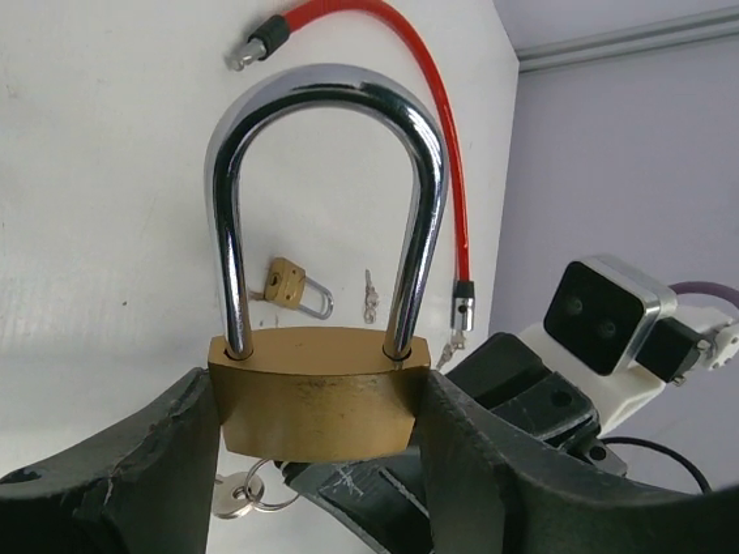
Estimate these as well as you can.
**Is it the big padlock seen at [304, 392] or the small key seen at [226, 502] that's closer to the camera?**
big padlock

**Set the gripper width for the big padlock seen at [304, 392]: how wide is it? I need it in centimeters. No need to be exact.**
5

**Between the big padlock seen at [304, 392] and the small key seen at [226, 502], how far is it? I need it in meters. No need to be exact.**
0.07

